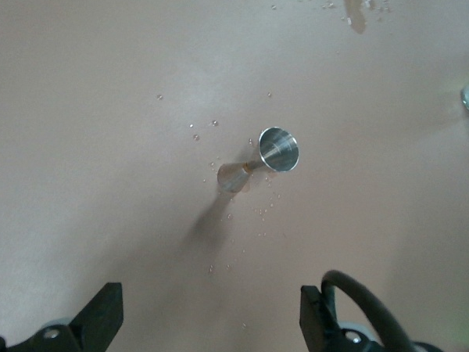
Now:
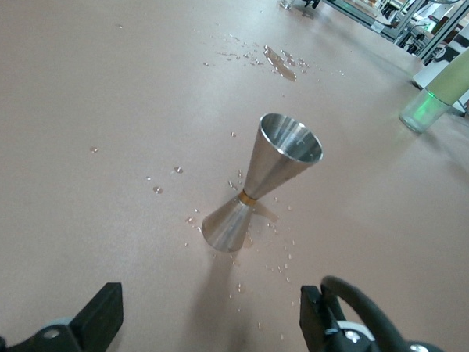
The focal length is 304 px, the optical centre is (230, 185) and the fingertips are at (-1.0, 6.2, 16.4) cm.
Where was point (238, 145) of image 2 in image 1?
[270, 105]
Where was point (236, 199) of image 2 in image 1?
[241, 165]
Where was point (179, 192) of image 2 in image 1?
[210, 141]
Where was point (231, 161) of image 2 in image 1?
[259, 121]
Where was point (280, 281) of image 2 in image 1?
[257, 219]
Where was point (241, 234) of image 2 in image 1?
[241, 184]
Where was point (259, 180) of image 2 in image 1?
[256, 160]
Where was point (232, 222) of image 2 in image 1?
[236, 177]
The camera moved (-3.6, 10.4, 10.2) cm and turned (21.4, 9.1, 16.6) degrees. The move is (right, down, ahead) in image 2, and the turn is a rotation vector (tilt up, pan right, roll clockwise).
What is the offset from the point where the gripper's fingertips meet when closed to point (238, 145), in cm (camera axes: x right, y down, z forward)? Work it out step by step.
Match in image 1: (270, 105)
Lens distortion: small
With the camera's turn undone = (270, 105) rotated by (-21.4, -9.1, -16.6) degrees = (214, 218)
Disparity in y = 218 − 145 = 73 px
Pixels from centre = 218 − 185 = 33 px
Depth = (focal length × move down − pixels from centre × move ahead) / disparity = (304 × 10.4 − 33 × 10.2) / 73 = (3161.6 − 336.6) / 73 = 2825 / 73 = 38.7 cm
Right of the camera = (x − centre x) × depth / focal length = (238 − 230) × 38.7 / 304 = 1.0 cm
Down from the camera = (y − centre y) × depth / focal length = (145 − 185) × 38.7 / 304 = -5.1 cm
From the fingertips = (right, down, depth) − fingertips = (1.0, -5.1, 38.7) − (-1.0, 6.2, 16.4) = (2.0, -11.3, 22.3) cm
Between the fingers? no
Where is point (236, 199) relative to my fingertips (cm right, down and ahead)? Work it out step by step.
Match in image 1: (241, 165)
Lens distortion: small
With the camera's turn undone = (241, 165) rotated by (-21.4, -9.1, -16.6) degrees = (203, 285)
Disparity in y = 285 − 199 = 86 px
Pixels from centre = 285 − 185 = 100 px
Depth = (focal length × move down − pixels from centre × move ahead) / disparity = (304 × 10.4 − 100 × 10.2) / 86 = (3161.6 − 1020) / 86 = 2141.6 / 86 = 24.9 cm
Right of the camera = (x − centre x) × depth / focal length = (236 − 230) × 24.9 / 304 = 0.5 cm
Down from the camera = (y − centre y) × depth / focal length = (199 − 185) × 24.9 / 304 = 1.1 cm
From the fingertips = (right, down, depth) − fingertips = (0.5, 1.1, 24.9) − (-1.0, 6.2, 16.4) = (1.5, -5.1, 8.5) cm
Between the fingers? no
